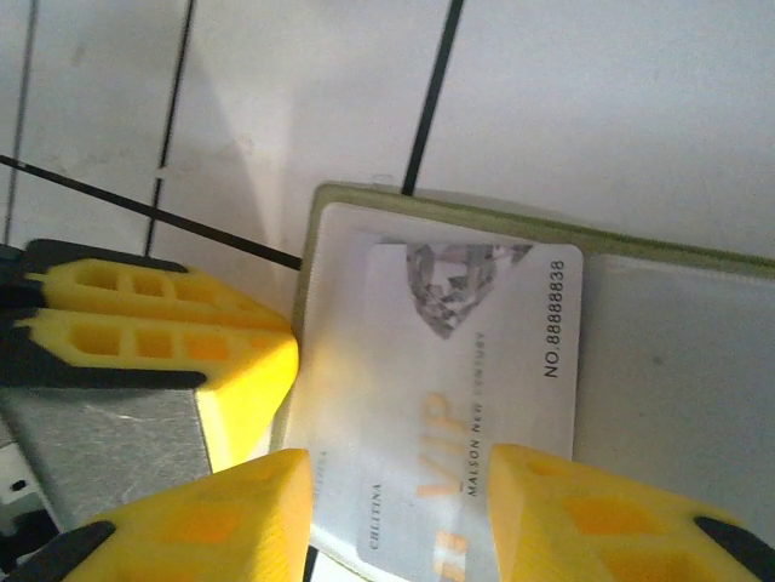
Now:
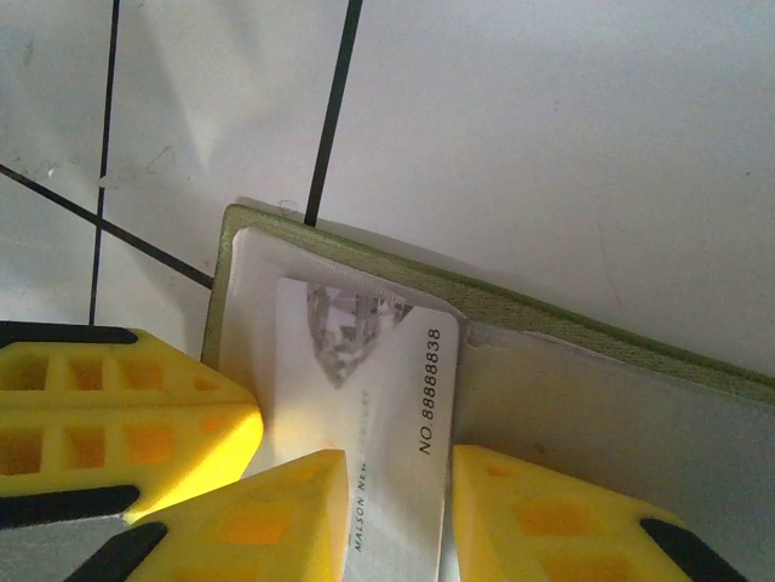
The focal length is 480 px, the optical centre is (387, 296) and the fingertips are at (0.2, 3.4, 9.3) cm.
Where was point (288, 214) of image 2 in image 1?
[383, 187]
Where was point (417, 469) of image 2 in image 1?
[543, 393]
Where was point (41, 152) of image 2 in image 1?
[84, 149]
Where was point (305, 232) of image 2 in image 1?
[402, 201]
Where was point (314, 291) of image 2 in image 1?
[416, 250]
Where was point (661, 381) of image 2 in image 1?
out of view
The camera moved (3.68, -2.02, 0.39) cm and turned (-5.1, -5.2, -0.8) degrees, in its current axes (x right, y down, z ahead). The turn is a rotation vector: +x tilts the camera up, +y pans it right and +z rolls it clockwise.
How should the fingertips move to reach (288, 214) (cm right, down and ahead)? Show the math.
Same point in image 1: (383, 187)
Lens distortion: small
Corrected for the turn = (383, 187) rotated by (5.1, 5.2, 0.8) degrees = (429, 141)
Shift in x = 429 - 288 = 141 px
Pixels from centre = 429 - 387 = 42 px
Depth = (focal length * move right - pixels from centre * move ahead) / shift = (480 * 3.68 - 42 * 0.39) / 141 = (1766.4 - 16.38) / 141 = 1750.02 / 141 = 12.4 cm
Right of the camera = (x - centre x) * depth / focal length = (288 - 387) * 12.4 / 480 = -2.6 cm
Down from the camera = (y - centre y) * depth / focal length = (214 - 296) * 12.4 / 480 = -2.1 cm
From the fingertips = (right, down, depth) - fingertips = (-2.6, -2.1, 12.4) - (0.2, 3.4, 9.3) = (-2.8, -5.5, 3.1) cm
Between the fingers? no
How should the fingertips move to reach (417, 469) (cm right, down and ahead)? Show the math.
Same point in image 1: (543, 393)
Lens distortion: small
Corrected for the turn = (543, 393) rotated by (5.1, 5.2, 0.8) degrees = (589, 354)
Shift in x = 589 - 417 = 172 px
Pixels from centre = 589 - 387 = 202 px
Depth = (focal length * move right - pixels from centre * move ahead) / shift = (480 * 3.68 - 202 * 0.39) / 172 = (1766.4 - 78.78) / 172 = 1687.62 / 172 = 9.8 cm
Right of the camera = (x - centre x) * depth / focal length = (417 - 387) * 9.8 / 480 = 0.6 cm
Down from the camera = (y - centre y) * depth / focal length = (469 - 296) * 9.8 / 480 = 3.5 cm
From the fingertips = (right, down, depth) - fingertips = (0.6, 3.5, 9.8) - (0.2, 3.4, 9.3) = (0.4, 0.1, 0.5) cm
Between the fingers? yes
